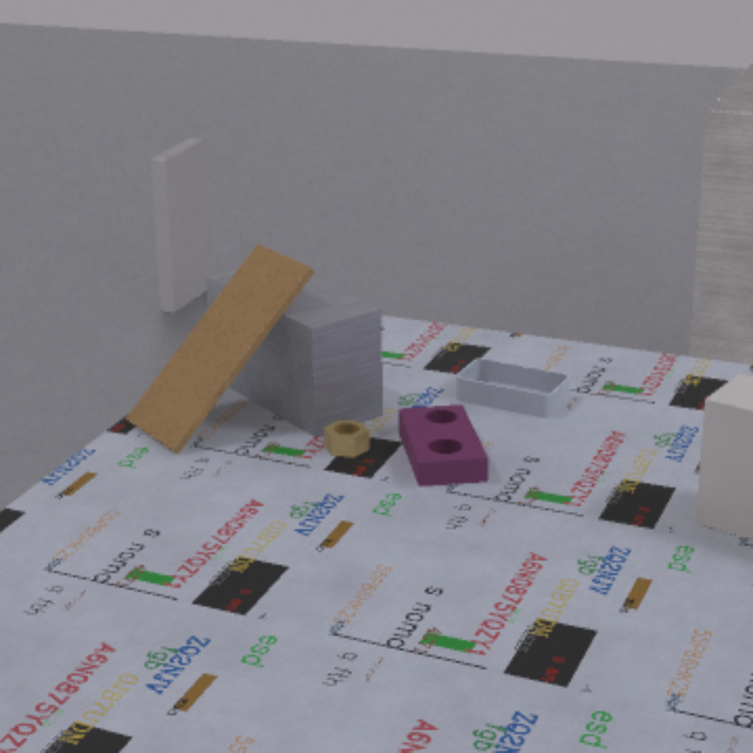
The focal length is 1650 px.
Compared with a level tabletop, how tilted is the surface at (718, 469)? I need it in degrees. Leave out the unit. 90
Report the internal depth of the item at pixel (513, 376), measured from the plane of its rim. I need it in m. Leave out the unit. 0.015
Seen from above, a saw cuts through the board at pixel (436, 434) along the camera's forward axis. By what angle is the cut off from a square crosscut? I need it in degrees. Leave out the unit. 82
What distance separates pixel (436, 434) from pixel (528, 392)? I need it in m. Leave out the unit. 0.090
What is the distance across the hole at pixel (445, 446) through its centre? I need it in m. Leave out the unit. 0.021
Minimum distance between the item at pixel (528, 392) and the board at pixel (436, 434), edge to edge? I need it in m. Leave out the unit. 0.038
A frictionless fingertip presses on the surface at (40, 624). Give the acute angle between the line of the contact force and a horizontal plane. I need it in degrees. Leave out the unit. 90
